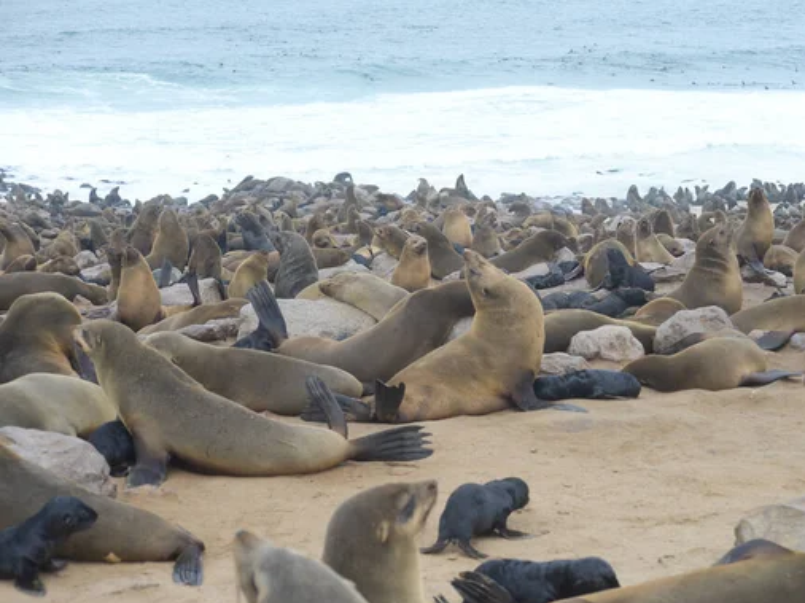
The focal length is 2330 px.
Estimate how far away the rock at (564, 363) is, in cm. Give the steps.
Edge pixels: (540, 364), (589, 364)
Real size ≈ 28.6 cm
Size in the image = 589 - 540 = 49 px
Depth = focal length * real size / size in the image = 2330 * 28.6 / 49 = 1360.0 cm
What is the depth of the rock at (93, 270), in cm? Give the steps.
Edge pixels: (80, 276), (110, 267)
Real size ≈ 28.6 cm
Size in the image = sqrt((110 - 80)^2 + (276 - 267)^2) = 31 px
Depth = focal length * real size / size in the image = 2330 * 28.6 / 31 = 2149.6 cm
